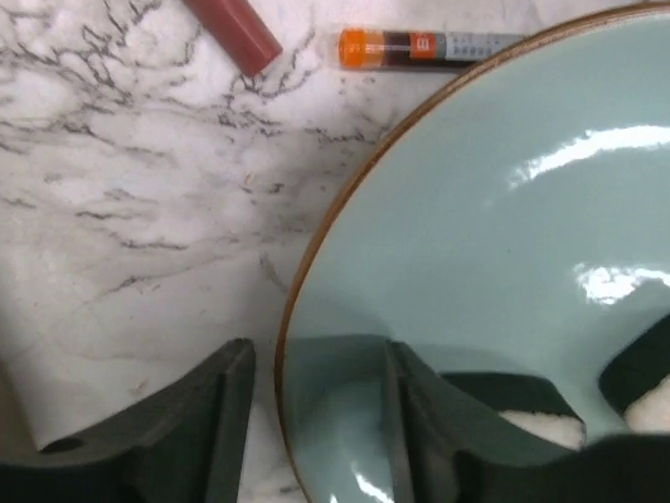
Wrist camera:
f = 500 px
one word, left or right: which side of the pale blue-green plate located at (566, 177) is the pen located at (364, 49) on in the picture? left
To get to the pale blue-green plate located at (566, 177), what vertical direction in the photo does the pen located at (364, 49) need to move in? down
